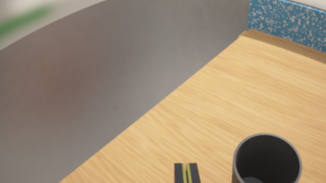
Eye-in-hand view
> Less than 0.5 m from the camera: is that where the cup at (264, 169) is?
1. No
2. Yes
2
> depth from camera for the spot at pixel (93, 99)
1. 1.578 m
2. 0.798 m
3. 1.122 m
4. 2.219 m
1
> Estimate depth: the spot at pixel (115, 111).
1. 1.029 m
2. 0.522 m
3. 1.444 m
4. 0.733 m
3
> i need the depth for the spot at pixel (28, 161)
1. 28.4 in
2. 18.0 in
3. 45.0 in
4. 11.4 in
3
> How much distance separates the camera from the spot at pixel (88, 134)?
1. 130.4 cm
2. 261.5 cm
1
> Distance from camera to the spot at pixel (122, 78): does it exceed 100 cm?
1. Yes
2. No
1
